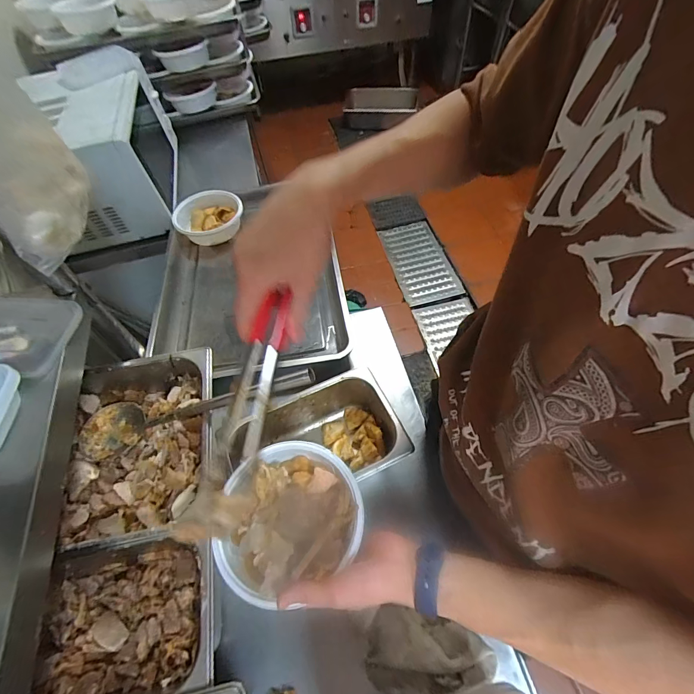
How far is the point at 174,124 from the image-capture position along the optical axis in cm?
120.7

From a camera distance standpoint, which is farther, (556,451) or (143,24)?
(143,24)

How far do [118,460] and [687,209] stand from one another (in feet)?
2.236

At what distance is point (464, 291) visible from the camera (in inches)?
71.18

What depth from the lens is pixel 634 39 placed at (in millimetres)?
195

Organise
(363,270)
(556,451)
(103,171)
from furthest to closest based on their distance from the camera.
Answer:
1. (363,270)
2. (103,171)
3. (556,451)

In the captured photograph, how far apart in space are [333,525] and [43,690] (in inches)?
14.88

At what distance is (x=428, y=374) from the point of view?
1564 mm

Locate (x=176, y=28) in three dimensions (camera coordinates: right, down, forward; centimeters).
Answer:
(-48.7, -90.9, 106.3)

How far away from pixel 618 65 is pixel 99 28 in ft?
4.746

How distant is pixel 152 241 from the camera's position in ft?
3.229

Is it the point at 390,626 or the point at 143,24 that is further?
the point at 143,24

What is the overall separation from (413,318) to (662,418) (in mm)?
1542

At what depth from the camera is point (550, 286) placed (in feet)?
0.842

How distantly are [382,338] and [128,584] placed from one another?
0.548 m

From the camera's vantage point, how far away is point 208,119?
124.3cm

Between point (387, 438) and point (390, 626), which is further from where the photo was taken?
point (387, 438)

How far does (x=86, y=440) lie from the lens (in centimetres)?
56.1

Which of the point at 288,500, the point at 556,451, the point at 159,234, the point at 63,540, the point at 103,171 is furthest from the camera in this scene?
the point at 159,234

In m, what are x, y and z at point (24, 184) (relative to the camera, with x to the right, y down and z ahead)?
(-0.373, -0.187, 0.430)

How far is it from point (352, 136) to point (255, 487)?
2.406 m

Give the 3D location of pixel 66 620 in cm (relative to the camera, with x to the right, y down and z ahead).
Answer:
(-35.8, 34.9, 47.4)

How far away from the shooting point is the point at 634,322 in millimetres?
210
